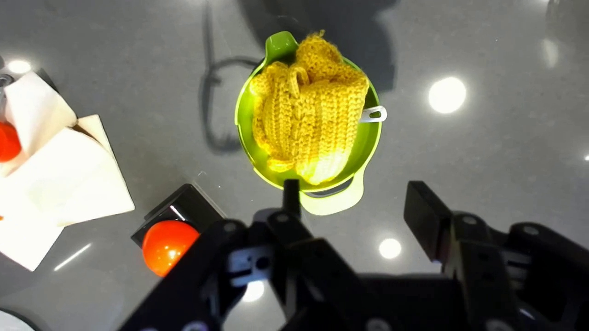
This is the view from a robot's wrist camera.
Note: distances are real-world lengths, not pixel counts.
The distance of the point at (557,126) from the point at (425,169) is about 0.204 m.
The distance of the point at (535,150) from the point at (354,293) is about 0.574 m.
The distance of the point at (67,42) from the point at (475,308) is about 0.584 m.
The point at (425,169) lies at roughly 0.534 m from the camera.
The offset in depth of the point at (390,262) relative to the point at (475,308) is 0.508 m.
